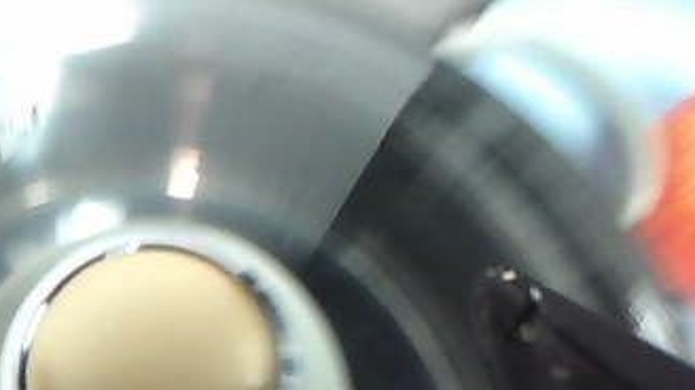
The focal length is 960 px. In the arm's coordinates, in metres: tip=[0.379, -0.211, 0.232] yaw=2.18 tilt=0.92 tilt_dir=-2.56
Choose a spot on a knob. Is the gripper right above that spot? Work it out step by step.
Knob: pixel (149, 376)
Spot straight below the gripper: (202, 350)
Offset right in the image: about -0.009 m
Offset up in the image: about -0.004 m
Image right, in the arm's axes = (cos(yaw), sin(yaw)) = (cos(2.18), sin(2.18)) = (-0.572, 0.820)
Image up, in the arm's axes = (-sin(yaw), cos(yaw)) = (-0.820, -0.572)
Move = offset right * image right + offset up * image up = -0.009 * (-0.572, 0.820) + (-0.004) * (-0.820, -0.572) = (0.008, -0.005) m
Target = tip + move = (0.379, -0.211) + (0.008, -0.005) = (0.387, -0.216) m
Length of the move = sqrt(0.008^2 + (-0.005)^2) = 0.009 m
Lined up (within 0.02 m)? 0.009 < 0.02, so yes
